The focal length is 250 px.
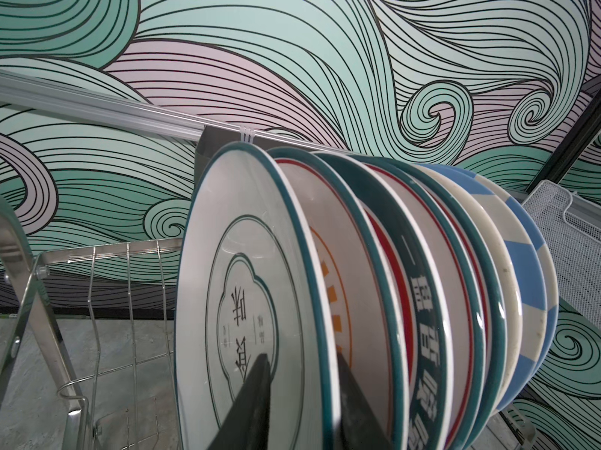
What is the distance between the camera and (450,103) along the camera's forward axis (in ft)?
1.501

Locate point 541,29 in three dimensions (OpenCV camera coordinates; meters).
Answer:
(0.401, -0.307, 0.420)

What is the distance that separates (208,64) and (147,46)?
7.8cm

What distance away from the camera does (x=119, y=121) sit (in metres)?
0.360

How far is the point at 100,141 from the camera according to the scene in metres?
0.383

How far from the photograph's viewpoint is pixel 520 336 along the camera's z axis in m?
0.134

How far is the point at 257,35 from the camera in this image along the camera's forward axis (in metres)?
0.353

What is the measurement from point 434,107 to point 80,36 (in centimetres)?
53.9

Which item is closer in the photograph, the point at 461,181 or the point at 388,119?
the point at 461,181

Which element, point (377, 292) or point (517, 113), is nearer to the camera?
point (377, 292)

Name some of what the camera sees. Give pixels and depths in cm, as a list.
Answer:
- rack (17, 265): 16.4 cm

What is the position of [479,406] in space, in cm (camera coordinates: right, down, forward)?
(7.7, 7.4, 11.2)

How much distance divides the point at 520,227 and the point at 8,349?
306 mm

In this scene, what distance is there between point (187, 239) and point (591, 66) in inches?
29.21

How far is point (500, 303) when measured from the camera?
0.123 meters

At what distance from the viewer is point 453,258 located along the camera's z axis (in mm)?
120

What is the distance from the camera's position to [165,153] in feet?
1.346
